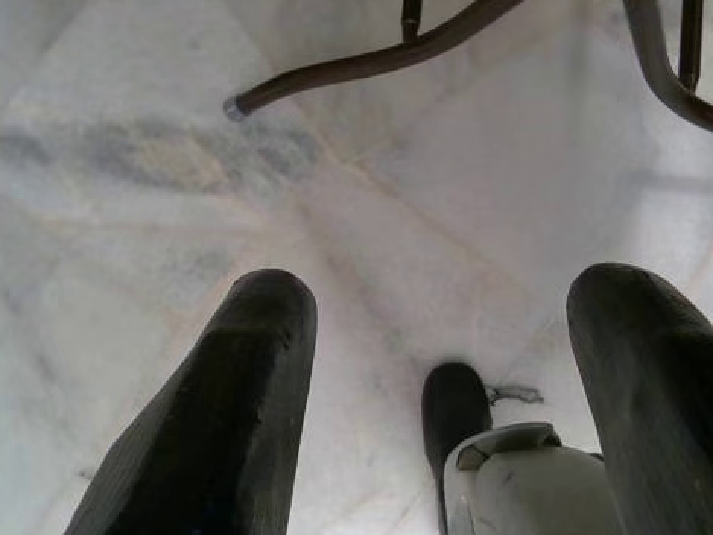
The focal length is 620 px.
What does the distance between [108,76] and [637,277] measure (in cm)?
70.9

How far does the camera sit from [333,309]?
25.62 inches

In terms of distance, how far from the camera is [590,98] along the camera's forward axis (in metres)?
0.644

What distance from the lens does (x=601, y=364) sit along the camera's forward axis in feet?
0.286

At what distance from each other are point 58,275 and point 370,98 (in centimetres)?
38.2

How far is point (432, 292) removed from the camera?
0.643 meters

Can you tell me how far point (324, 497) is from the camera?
63.6cm

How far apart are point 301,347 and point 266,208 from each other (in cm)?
58.6

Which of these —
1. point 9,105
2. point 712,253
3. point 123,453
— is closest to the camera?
point 123,453

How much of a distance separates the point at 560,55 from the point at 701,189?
0.208m

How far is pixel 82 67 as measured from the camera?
2.288 ft

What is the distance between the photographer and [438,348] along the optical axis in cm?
63.9

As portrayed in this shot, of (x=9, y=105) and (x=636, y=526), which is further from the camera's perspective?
(x=9, y=105)

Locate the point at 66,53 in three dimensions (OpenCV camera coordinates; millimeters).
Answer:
(-316, -234, 701)

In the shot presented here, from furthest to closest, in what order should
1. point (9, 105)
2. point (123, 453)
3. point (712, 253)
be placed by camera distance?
point (9, 105)
point (712, 253)
point (123, 453)

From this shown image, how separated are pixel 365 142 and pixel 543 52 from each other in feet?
0.702

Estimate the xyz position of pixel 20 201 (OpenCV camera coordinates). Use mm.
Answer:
(-360, -71, 692)

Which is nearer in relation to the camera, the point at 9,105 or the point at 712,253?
the point at 712,253

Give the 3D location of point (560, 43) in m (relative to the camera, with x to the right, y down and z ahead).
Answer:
(0.219, -0.241, 0.649)

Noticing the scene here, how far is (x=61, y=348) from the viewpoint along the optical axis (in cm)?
67.5

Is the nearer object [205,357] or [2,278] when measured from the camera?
[205,357]

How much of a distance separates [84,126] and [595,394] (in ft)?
2.315

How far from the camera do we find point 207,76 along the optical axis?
68.3 cm
